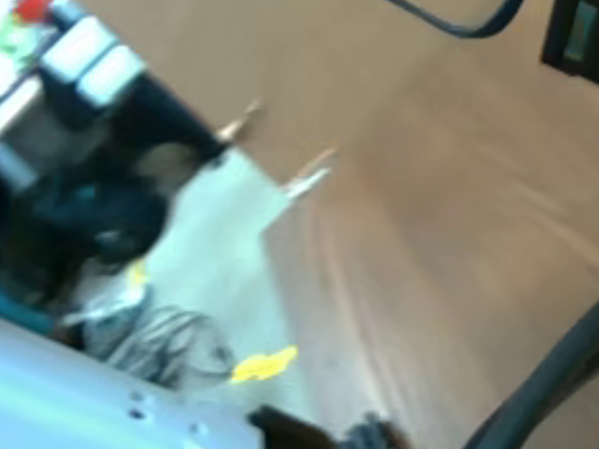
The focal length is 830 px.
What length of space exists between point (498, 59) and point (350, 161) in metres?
0.206

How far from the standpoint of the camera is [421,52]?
3.094ft

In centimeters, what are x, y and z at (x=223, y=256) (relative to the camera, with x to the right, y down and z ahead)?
(-26.7, 11.8, 320.5)

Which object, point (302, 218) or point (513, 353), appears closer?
point (513, 353)

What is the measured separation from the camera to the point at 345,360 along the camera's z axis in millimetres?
715

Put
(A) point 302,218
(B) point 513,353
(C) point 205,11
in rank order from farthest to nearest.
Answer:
(A) point 302,218
(C) point 205,11
(B) point 513,353

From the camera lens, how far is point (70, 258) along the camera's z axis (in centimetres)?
388.7

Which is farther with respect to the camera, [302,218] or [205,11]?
[302,218]

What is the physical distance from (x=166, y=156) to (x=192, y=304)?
38.87 inches

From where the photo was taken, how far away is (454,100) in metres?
0.855

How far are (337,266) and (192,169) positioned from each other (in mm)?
3149

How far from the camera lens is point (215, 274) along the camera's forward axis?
314.5 cm

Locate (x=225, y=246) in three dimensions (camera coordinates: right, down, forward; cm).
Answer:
(-26.2, 8.2, 325.4)

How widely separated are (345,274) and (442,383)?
0.704 ft

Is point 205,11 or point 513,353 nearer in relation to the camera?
point 513,353

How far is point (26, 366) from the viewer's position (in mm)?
369

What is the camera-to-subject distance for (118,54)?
1.442 m

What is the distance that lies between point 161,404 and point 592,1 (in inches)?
10.65

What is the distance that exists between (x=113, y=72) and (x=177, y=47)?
0.592 meters

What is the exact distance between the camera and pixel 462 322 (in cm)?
63.2

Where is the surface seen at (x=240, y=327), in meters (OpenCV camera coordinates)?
(-0.173, 0.331, 2.740)

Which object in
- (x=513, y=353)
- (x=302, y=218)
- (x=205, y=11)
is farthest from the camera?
(x=302, y=218)

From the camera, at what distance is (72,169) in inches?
155.87
